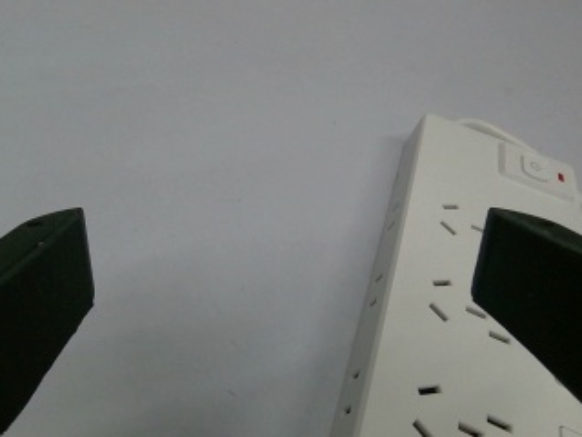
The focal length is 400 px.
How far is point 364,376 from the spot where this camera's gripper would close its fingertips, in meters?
0.063

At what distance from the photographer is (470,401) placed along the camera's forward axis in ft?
0.446

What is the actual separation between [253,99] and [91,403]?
0.189 m

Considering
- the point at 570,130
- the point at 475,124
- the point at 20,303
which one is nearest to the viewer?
the point at 20,303

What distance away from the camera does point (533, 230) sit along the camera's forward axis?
0.083m

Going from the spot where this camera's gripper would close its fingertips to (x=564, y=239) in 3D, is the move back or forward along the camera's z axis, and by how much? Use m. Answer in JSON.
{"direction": "back", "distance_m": 0.033}

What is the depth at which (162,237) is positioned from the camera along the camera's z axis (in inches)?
6.90

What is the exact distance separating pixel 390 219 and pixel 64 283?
0.516 ft

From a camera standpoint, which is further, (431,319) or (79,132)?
(79,132)

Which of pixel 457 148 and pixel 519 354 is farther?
pixel 457 148

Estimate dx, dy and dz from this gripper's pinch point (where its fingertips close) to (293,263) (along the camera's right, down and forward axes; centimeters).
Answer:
(0.1, 1.9, 7.1)

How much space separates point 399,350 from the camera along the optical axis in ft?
0.464

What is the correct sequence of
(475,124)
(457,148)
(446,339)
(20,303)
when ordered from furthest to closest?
(475,124) > (457,148) > (446,339) > (20,303)

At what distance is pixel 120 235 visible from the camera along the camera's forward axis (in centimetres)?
17.1

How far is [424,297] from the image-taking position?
157 millimetres

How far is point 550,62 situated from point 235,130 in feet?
0.999

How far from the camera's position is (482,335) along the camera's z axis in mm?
153

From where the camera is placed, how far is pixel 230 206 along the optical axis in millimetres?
194

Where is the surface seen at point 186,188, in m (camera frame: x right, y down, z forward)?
(-0.053, -0.015, 0.195)

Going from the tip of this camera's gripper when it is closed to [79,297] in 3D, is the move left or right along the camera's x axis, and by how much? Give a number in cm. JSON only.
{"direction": "left", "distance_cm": 4.6}

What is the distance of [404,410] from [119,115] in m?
0.198

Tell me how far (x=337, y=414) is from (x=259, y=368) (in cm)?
3.3

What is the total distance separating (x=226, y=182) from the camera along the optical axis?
20.3cm

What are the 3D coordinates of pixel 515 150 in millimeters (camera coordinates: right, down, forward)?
(123, -38, 227)

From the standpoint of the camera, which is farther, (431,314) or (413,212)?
(413,212)

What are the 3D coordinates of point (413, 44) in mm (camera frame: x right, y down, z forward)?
(101, -145, 337)

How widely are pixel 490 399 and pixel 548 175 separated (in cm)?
13.4
